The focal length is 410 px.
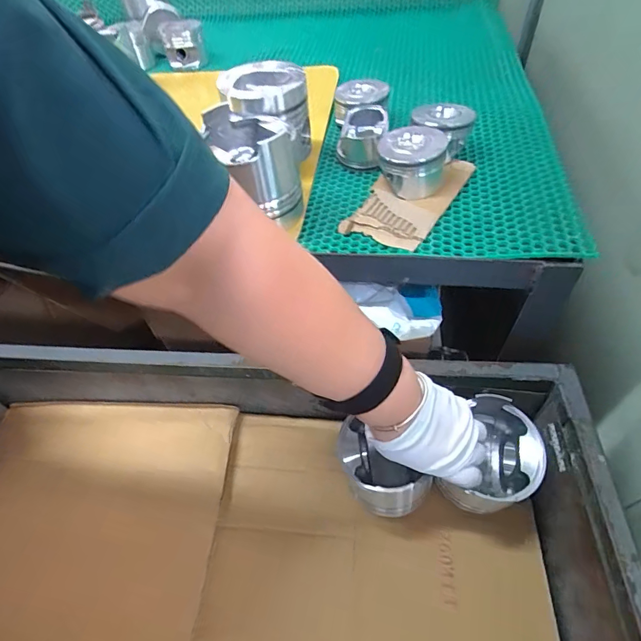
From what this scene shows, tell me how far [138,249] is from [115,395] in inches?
16.58

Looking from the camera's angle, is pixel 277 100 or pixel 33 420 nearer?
pixel 277 100

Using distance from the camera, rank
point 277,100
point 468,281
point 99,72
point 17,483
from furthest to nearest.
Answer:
point 17,483, point 277,100, point 468,281, point 99,72

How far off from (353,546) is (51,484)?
376 millimetres

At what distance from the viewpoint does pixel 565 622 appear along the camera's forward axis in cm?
41.1

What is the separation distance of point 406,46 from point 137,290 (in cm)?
92.9

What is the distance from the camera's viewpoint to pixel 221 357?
475 millimetres

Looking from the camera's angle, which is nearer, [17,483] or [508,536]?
[508,536]

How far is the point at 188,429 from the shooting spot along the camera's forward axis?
533 millimetres

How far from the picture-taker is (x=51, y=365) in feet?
1.654

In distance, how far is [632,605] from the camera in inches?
12.76

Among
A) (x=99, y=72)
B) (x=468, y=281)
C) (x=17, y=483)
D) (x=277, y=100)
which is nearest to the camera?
(x=99, y=72)

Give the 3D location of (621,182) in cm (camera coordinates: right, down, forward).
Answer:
(97.0, -44.5, 132.3)

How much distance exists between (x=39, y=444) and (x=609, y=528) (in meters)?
0.645

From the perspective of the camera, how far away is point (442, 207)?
1.489ft

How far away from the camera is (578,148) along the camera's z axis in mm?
1256

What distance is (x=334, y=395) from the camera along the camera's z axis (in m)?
0.310

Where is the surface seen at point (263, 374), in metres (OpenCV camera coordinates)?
(-0.066, 0.062, 0.472)

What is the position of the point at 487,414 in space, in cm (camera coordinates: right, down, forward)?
(18.5, 10.5, 45.6)

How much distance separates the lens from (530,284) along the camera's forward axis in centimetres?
41.3

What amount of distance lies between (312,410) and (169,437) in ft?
0.616

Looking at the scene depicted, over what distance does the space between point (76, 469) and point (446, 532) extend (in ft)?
1.489

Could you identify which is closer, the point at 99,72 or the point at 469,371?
the point at 99,72
